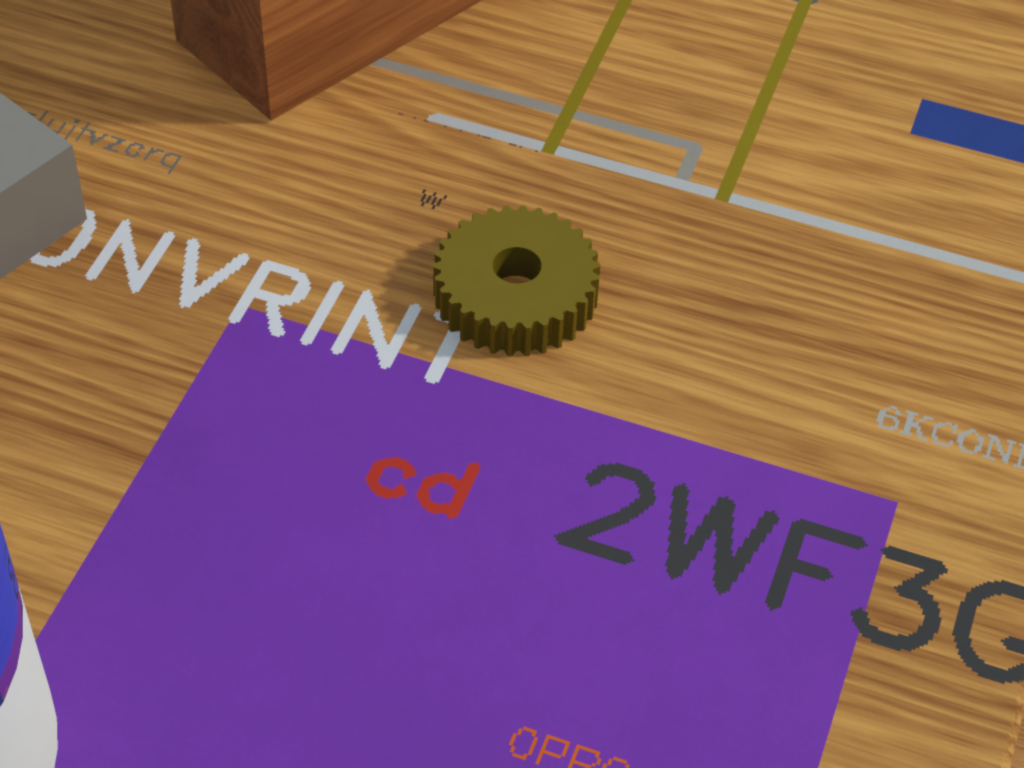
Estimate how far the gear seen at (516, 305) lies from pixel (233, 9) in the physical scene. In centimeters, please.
10 cm.

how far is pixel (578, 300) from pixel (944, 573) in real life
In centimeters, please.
10 cm.

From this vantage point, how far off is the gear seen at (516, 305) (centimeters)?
44 cm.

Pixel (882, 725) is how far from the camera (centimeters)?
39 cm.

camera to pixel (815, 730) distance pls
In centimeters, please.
39 cm.

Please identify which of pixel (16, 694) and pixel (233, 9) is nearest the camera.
Pixel (16, 694).

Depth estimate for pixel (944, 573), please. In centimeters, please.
41 cm.

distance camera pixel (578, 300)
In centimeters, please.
44 cm.

